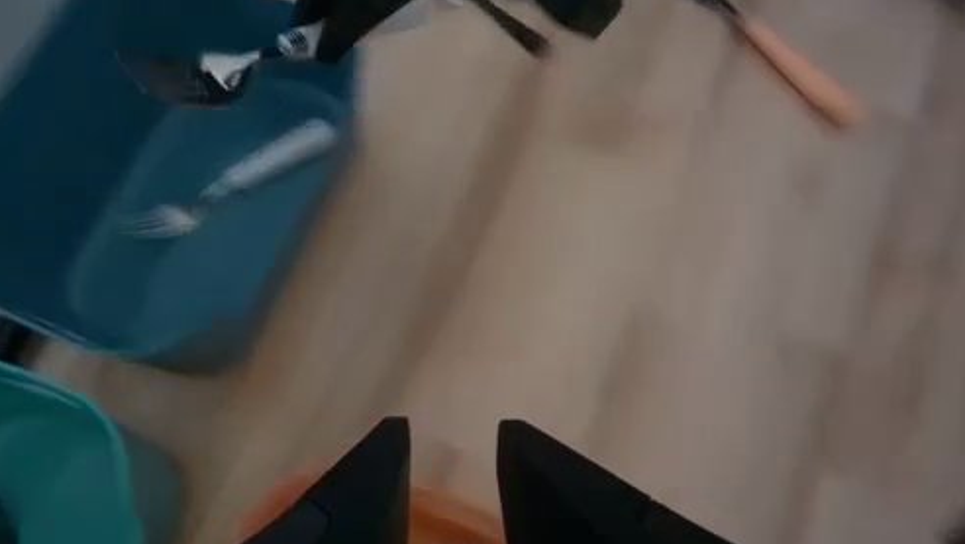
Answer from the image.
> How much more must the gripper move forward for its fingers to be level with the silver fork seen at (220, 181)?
394 millimeters
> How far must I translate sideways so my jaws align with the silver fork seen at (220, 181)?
150 millimeters to the left
